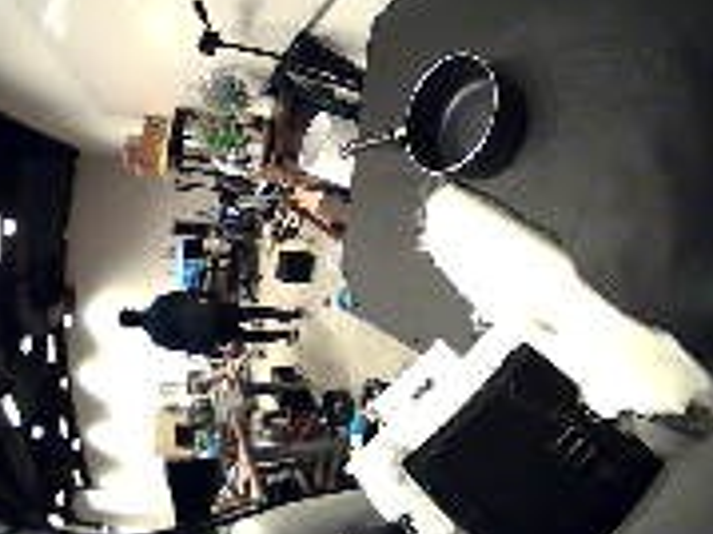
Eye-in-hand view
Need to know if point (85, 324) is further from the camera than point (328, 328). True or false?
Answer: True
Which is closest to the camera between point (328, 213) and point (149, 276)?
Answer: point (328, 213)
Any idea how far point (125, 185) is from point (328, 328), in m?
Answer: It comes to 5.40 m.
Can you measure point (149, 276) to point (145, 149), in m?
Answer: My estimate is 4.58 m.
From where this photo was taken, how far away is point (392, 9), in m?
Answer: Around 0.68 m.
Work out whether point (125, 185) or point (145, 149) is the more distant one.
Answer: Point (125, 185) lies farther out.
